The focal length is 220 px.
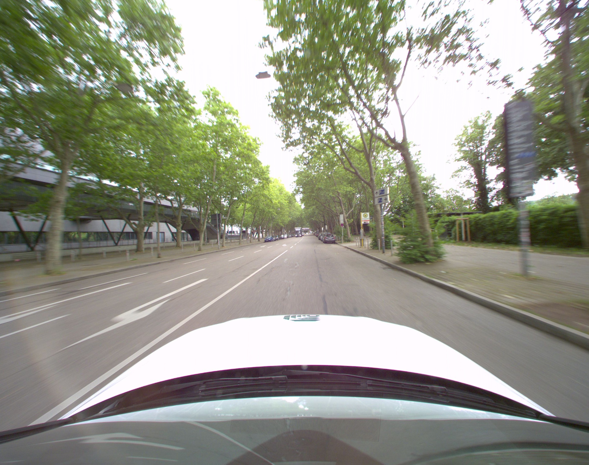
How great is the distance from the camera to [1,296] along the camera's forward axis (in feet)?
26.2

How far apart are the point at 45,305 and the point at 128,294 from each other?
1895 mm

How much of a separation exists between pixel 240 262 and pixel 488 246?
1570cm

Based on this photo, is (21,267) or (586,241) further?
(21,267)

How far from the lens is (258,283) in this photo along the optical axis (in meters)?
7.07

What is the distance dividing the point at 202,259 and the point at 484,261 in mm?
17063

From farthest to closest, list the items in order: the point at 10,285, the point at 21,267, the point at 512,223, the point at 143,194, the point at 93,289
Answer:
the point at 143,194
the point at 21,267
the point at 512,223
the point at 10,285
the point at 93,289

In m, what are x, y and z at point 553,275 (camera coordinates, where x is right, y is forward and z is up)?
(7.15, 6.19, -1.24)

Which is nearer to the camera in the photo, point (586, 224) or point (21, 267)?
point (586, 224)

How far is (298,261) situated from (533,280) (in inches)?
350

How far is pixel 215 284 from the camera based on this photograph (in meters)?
7.19

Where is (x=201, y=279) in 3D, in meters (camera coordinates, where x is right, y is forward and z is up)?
(-3.61, 8.18, -1.77)

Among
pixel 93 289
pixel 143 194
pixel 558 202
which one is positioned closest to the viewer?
pixel 93 289

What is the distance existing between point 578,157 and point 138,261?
26725mm

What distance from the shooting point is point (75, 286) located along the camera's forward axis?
906 cm

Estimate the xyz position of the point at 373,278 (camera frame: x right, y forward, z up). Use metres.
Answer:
(2.53, 7.46, -1.59)

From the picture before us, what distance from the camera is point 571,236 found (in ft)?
36.8

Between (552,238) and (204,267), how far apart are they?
19179mm

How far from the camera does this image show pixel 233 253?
811 inches

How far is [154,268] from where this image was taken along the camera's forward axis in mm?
13363

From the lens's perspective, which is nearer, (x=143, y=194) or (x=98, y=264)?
(x=98, y=264)

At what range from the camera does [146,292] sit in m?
6.63

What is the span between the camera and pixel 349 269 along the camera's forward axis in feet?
30.8
